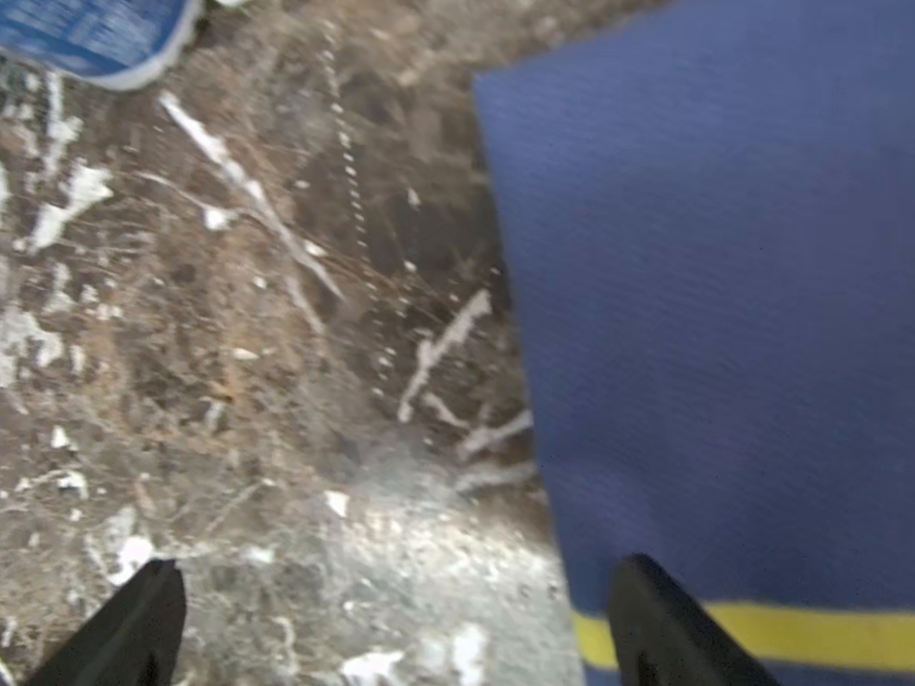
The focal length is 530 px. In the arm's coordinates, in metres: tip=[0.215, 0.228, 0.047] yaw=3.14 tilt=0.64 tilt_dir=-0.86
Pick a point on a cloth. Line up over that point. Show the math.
Cloth: at (822, 182)
Going straight down, the gripper lands at: (460, 513)
Error right in the picture ≈ 0.067 m
Error up in the picture ≈ 0.067 m
Picture right, in the arm's axes = (cos(yaw), sin(yaw)) = (cos(3.14), sin(3.14)) = (-1.000, 0.002)
Picture up, in the arm's axes = (-sin(yaw), cos(yaw)) = (-0.002, -1.000)
Move = error right * picture right + error up * picture up = 0.067 * (-1.000, 0.002) + 0.067 * (-0.002, -1.000) = (-0.067, -0.067) m
Target = tip + move = (0.215, 0.228) + (-0.067, -0.067) = (0.148, 0.161) m
Distance to move = sqrt((-0.067)^2 + (-0.067)^2) = 0.095 m
Lined up before the move (within 0.02 m)? 0.095 >= 0.02, so no
